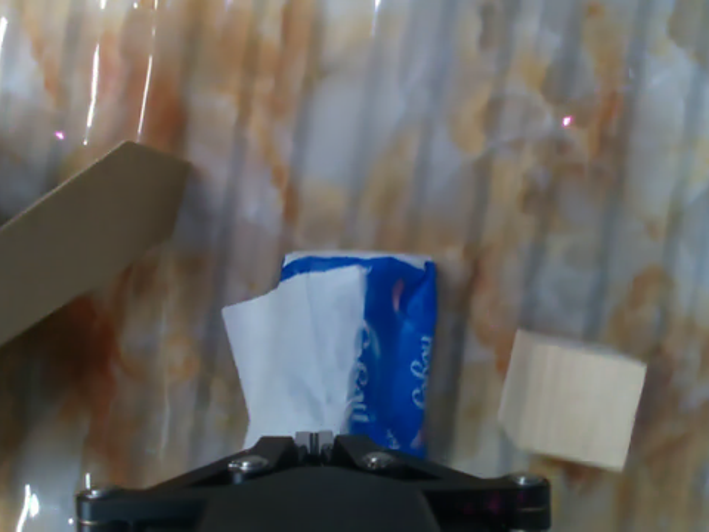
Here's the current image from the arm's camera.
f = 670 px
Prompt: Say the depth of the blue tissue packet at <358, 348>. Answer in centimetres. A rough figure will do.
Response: 38

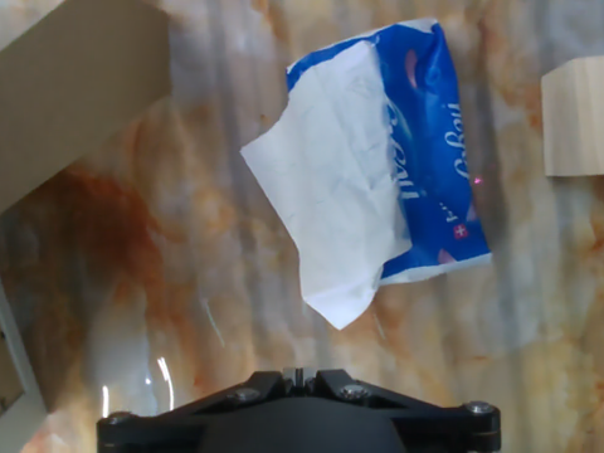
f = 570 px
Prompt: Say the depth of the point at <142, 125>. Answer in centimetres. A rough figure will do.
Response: 37

